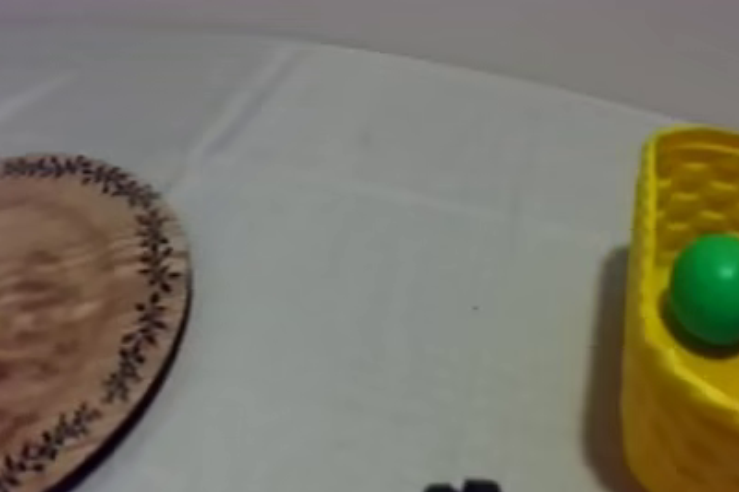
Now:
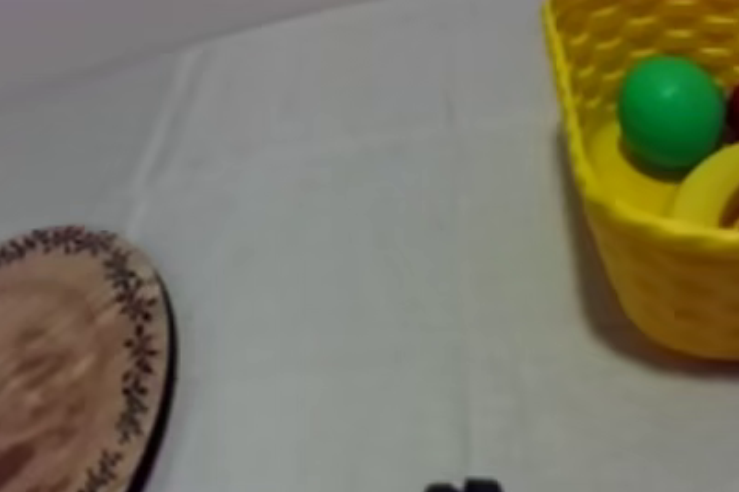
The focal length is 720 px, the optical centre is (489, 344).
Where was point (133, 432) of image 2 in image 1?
[119, 396]
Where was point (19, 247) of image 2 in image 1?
[58, 167]
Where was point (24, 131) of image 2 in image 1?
[98, 56]
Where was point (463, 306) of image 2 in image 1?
[473, 393]
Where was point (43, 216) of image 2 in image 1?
[91, 147]
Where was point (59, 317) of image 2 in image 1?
[77, 253]
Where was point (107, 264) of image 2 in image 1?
[141, 220]
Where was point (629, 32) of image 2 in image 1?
[708, 192]
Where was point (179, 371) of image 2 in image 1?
[180, 352]
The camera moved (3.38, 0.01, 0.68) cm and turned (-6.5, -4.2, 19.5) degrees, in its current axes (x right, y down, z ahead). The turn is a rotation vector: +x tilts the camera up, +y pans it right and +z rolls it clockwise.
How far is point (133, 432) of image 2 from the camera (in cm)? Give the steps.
Match in image 1: (119, 396)
Lens distortion: too large to triangulate
Estimated depth: about 33.3 cm
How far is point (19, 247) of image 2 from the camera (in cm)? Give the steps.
Match in image 1: (58, 167)
Lens distortion: too large to triangulate
Estimated depth: about 43.5 cm
